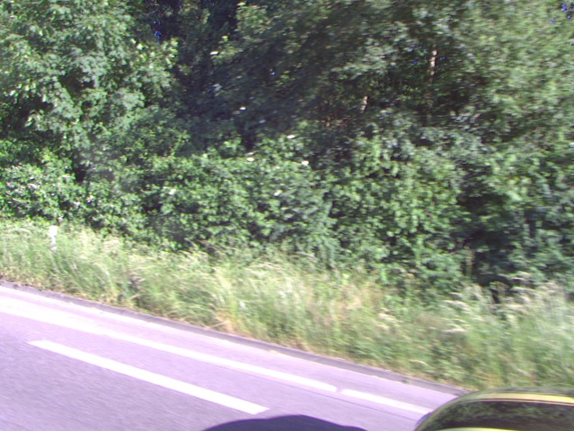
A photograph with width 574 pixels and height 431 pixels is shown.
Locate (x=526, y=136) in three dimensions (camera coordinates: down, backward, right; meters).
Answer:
(-1.48, -11.88, 4.64)

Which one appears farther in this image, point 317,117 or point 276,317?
point 317,117

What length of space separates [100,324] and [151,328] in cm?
82

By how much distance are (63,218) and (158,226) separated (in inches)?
111

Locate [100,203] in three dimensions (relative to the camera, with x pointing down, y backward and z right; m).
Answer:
(-0.28, -13.63, -4.51)

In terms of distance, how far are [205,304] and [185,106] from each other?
9.19 m

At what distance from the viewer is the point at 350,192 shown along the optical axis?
37.6 ft

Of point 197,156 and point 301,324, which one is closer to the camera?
point 301,324

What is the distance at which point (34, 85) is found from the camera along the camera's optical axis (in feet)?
44.8

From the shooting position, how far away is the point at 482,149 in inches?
461

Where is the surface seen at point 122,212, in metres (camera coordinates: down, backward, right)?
(-0.08, -13.66, -3.99)

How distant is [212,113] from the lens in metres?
14.0

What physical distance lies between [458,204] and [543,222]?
256 centimetres

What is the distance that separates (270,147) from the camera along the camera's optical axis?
41.3 feet

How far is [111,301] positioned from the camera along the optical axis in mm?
10104

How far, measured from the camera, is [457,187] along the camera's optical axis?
11.3 metres

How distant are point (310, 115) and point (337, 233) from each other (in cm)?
266

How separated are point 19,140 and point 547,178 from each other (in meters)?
13.2

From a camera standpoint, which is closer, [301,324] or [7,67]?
[301,324]

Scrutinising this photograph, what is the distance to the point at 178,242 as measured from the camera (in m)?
13.1

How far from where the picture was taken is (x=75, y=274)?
10.6m

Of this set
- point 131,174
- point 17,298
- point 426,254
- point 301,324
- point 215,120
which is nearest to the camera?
point 301,324

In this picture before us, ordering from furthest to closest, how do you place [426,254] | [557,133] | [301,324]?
[557,133]
[426,254]
[301,324]
